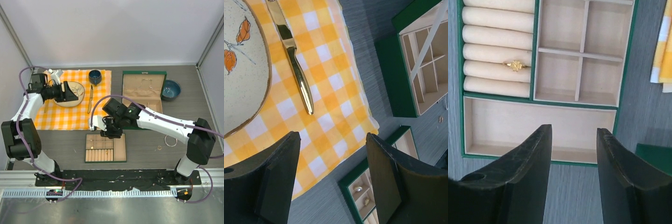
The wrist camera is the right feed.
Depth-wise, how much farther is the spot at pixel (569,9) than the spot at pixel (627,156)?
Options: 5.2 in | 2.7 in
5.2 in
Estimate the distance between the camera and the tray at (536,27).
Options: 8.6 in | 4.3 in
8.6 in
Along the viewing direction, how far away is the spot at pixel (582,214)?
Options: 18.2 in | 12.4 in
12.4 in
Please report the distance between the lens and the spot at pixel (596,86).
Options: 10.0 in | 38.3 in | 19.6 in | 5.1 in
10.0 in
